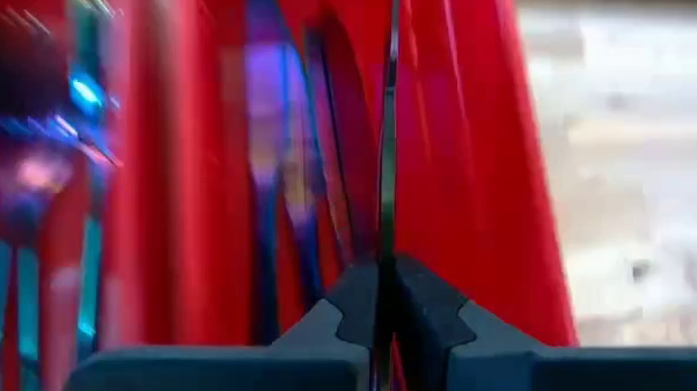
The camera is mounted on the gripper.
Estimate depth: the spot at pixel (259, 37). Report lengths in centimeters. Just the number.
19.5

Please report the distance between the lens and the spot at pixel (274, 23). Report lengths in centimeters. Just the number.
19.7

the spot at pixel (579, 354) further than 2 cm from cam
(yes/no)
Yes

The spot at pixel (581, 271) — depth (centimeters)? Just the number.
24.4

